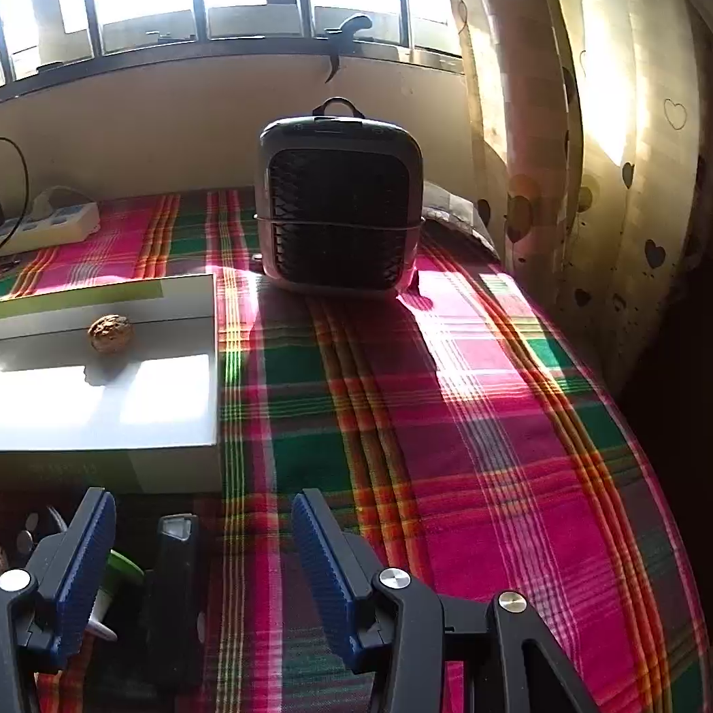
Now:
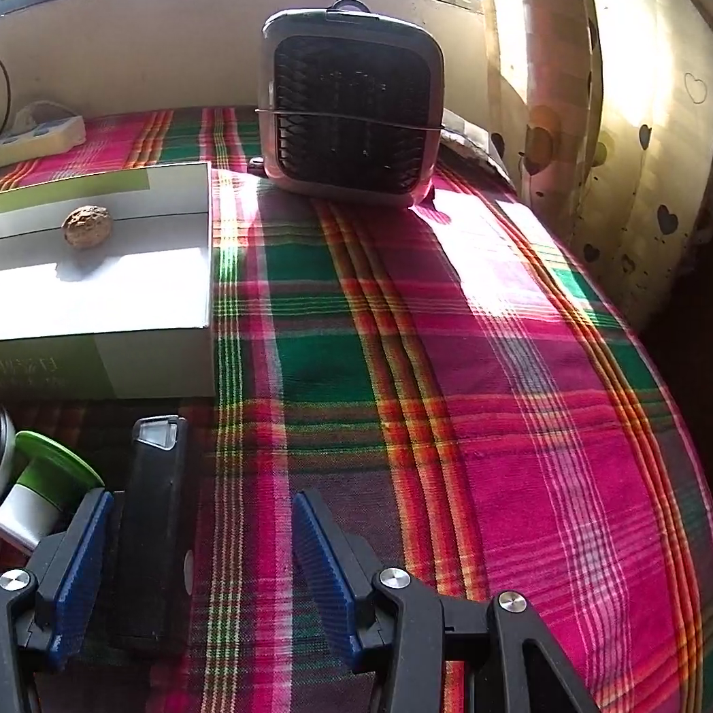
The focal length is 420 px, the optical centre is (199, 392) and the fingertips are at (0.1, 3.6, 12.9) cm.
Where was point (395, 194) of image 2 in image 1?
[380, 290]
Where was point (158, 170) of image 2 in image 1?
[170, 280]
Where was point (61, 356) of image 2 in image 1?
[101, 464]
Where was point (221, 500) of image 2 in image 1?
[228, 573]
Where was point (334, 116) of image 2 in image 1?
[323, 224]
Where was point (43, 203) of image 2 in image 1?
[69, 307]
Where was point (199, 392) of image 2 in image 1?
[209, 488]
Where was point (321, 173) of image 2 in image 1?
[313, 275]
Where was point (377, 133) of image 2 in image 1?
[362, 237]
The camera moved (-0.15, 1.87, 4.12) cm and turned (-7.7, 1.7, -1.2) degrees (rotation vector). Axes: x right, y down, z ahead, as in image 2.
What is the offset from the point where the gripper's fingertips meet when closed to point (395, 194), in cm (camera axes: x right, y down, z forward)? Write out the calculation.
In image 1: (380, 290)
Lens distortion: too large to triangulate
Estimated depth ~ 22.6 cm
Right of the camera ~ 12.6 cm
Down from the camera ~ -12.7 cm
Offset = (right, down, depth) - fingertips = (12.6, -12.7, 22.6) - (0.1, 3.6, 12.9) = (12.5, -16.3, 9.7) cm
Between the fingers? no
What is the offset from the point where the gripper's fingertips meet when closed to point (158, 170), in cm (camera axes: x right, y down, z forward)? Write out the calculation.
In image 1: (170, 280)
Lens distortion: too large to triangulate
Estimated depth ~ 22.1 cm
Right of the camera ~ -2.4 cm
Down from the camera ~ -13.1 cm
Offset = (right, down, depth) - fingertips = (-2.4, -13.1, 22.1) - (0.1, 3.6, 12.9) = (-2.5, -16.7, 9.2) cm
Between the fingers? no
